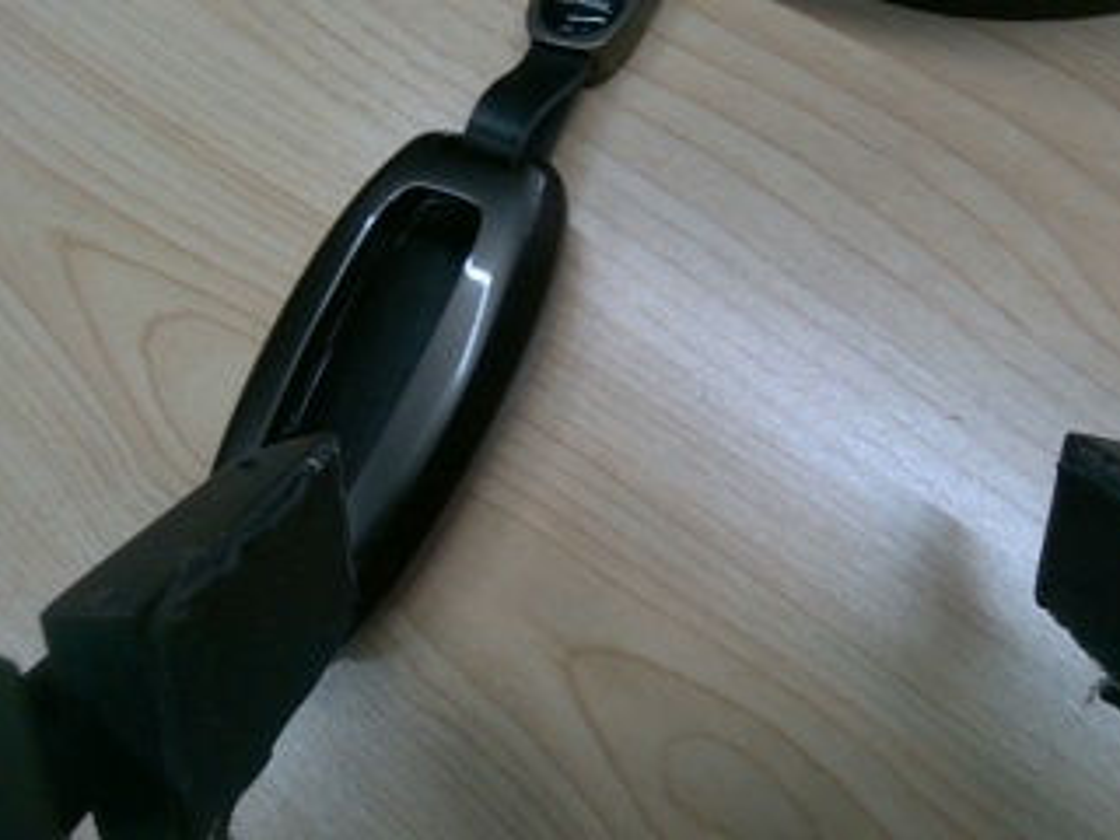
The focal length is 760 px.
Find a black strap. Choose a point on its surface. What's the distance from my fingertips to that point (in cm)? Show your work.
Where the fingertips would meet: pixel (685, 463), depth ≈ 11.2 cm
Black strap: pixel (526, 103), depth ≈ 12.9 cm
Forward = object depth − fingertip depth = 12.9 − 11.2 = 1.7 cm
Right of the fingertips ≈ -2.6 cm
Down from the fingertips ≈ -6.0 cm
Total distance = √(forward² + right² + down²) = √(1.7² + (-2.6)² + (-6.0)²) = 6.8 cm
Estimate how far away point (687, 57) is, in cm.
14.4
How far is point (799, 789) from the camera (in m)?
0.109
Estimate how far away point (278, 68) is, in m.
0.155
